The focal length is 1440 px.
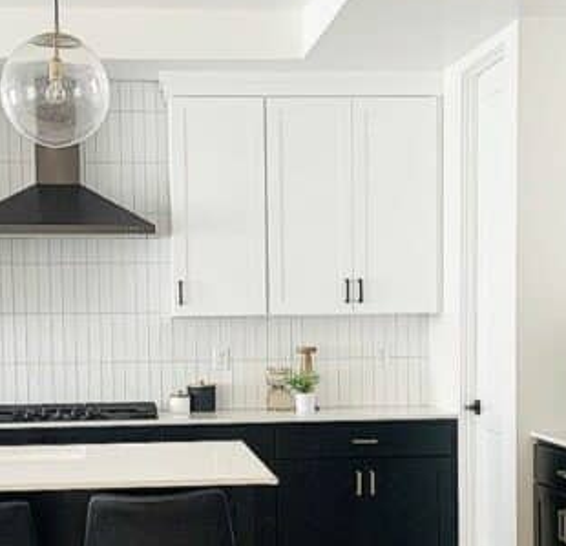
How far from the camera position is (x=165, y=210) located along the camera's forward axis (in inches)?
281

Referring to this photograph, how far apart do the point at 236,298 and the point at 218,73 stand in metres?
1.05

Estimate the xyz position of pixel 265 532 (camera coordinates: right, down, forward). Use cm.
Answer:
(-8, 120, 656)

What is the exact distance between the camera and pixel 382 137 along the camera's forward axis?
6.99m

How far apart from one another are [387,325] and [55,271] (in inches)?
66.2

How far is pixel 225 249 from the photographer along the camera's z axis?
691 centimetres

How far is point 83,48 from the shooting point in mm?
4278

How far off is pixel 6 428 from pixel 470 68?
2632 mm

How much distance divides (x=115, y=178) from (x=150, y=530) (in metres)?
3.37

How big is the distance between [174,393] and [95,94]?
121 inches

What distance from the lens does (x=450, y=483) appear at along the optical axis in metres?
6.69

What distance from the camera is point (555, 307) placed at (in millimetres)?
5779

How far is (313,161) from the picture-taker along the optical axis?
695 cm

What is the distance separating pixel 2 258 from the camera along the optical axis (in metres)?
7.07

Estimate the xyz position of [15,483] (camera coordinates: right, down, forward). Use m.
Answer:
(-0.78, 0.61, 4.16)

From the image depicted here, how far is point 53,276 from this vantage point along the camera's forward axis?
23.3ft

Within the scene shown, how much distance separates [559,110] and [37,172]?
2.51m

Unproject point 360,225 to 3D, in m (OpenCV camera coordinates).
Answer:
(0.37, -0.22, 6.96)
